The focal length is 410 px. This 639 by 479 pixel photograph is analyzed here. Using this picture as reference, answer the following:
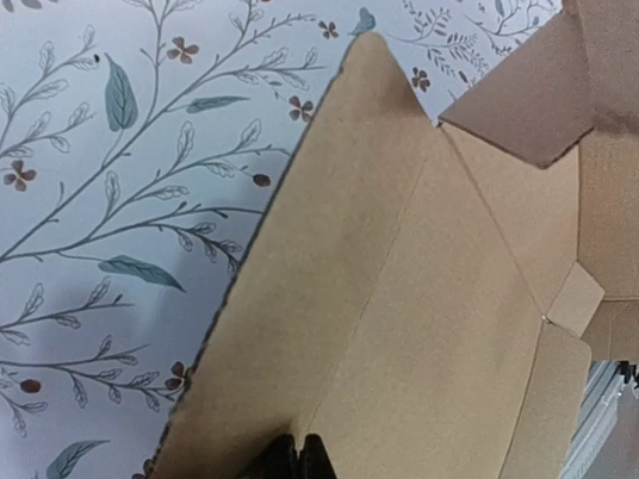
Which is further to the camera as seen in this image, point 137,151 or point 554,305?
point 554,305

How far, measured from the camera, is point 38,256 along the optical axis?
125 millimetres

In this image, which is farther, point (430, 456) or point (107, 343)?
point (430, 456)

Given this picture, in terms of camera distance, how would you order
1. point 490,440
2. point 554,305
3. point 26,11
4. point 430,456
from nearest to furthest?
1. point 26,11
2. point 430,456
3. point 490,440
4. point 554,305

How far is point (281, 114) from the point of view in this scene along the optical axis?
0.183 meters

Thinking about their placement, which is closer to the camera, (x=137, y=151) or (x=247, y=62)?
(x=137, y=151)

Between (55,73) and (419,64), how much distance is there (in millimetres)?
204

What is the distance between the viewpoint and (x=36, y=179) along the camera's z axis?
126 mm

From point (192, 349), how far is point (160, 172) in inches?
2.87

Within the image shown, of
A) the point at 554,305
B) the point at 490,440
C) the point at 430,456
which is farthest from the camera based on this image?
the point at 554,305

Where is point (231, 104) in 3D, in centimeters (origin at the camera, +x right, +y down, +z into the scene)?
(-3.8, -6.0, 17.0)

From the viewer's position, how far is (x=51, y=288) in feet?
0.417

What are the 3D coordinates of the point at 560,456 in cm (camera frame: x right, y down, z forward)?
(19.3, 17.0, 25.2)

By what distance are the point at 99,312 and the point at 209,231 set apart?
5.5 cm

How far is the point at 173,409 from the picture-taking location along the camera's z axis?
5.82 inches

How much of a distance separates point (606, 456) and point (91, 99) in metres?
0.658

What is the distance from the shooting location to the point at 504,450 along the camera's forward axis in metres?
0.252

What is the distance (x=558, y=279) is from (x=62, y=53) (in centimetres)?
33.7

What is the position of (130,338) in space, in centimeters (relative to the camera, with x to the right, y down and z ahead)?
(-7.3, 3.8, 14.2)

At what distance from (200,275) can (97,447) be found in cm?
8.4

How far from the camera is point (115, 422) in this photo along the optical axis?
0.442 ft

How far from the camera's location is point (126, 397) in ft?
0.455

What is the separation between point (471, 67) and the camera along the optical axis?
0.266 metres
